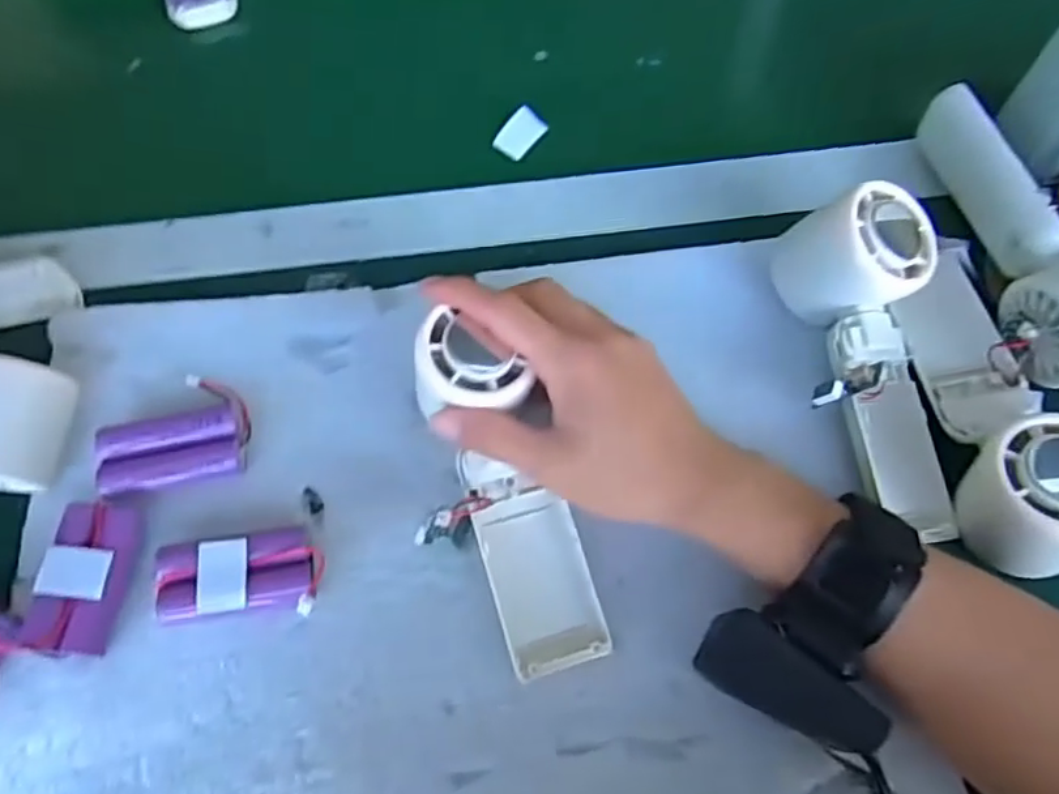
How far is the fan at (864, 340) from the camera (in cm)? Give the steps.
Edge pixels: (900, 186), (922, 537)
True span ≈ 16.5 cm
Apparent span = √((922 − 900)² + (537 − 186)²) = 352 px
Focal length ≈ 770 px
Distance = focal length × true span / apparent span = 770 × 16.5 / 352 = 36.1 cm
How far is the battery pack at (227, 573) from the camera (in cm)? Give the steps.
Edge pixels: (154, 580), (321, 568)
True span ≈ 7.5 cm
Apparent span = √((321 − 154)² + (580 − 568)²) = 167 px
Distance = focal length × true span / apparent span = 770 × 7.5 / 167 = 34.6 cm
